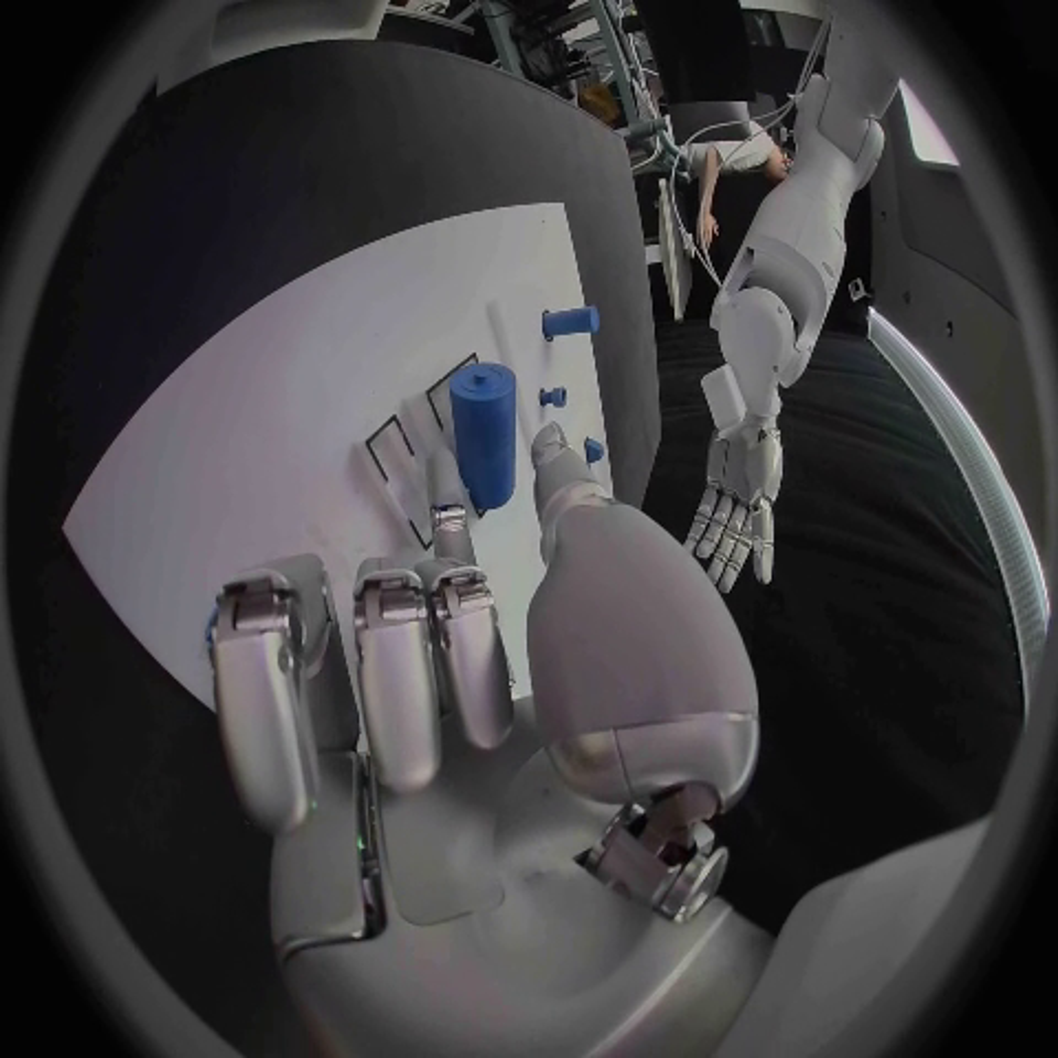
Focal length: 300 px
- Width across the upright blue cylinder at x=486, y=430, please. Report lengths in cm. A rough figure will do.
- 3 cm, roughly.
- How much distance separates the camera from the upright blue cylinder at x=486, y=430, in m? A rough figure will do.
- 0.14 m.
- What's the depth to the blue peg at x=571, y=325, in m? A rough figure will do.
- It's about 0.21 m away.
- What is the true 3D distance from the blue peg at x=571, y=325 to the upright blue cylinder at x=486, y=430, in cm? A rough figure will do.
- Somewhere around 13 cm.
